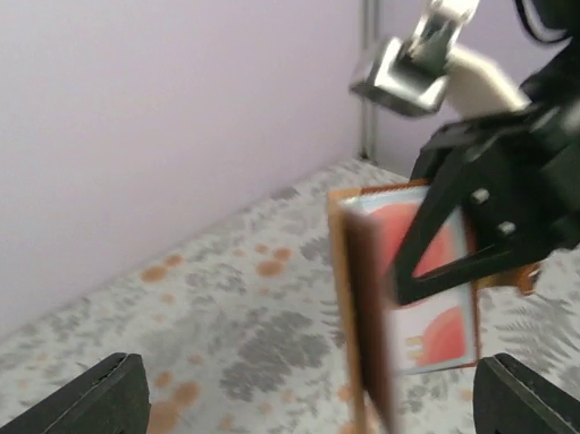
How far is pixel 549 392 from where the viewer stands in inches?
2.86

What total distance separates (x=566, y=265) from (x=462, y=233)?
577 mm

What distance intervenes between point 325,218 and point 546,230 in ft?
2.12

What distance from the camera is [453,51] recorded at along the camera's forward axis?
0.733 feet

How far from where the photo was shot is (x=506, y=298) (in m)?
0.67

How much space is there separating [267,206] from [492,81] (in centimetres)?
70.2

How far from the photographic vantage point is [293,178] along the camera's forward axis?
98.1cm

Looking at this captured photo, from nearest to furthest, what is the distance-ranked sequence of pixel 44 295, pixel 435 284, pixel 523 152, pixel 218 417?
1. pixel 523 152
2. pixel 435 284
3. pixel 218 417
4. pixel 44 295

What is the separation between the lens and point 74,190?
672 millimetres

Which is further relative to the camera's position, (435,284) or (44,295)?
(44,295)

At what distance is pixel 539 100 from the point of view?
23.8 cm

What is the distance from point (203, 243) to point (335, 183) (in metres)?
0.30

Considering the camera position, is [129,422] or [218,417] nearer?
[129,422]

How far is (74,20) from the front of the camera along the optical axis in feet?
1.93

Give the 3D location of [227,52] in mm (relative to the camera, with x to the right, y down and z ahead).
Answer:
(-97, -256, 758)

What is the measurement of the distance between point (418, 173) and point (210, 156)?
58.9 cm

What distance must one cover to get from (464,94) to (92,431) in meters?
0.22

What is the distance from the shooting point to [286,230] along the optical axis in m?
0.84

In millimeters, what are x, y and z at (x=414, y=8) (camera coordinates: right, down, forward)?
(230, -384, 884)

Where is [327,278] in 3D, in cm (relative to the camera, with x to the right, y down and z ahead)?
(5.6, 9.1, 73.4)

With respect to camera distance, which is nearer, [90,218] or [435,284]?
[435,284]

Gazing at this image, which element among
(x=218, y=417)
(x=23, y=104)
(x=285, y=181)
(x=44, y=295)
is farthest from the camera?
(x=285, y=181)

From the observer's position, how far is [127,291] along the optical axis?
29.13 inches
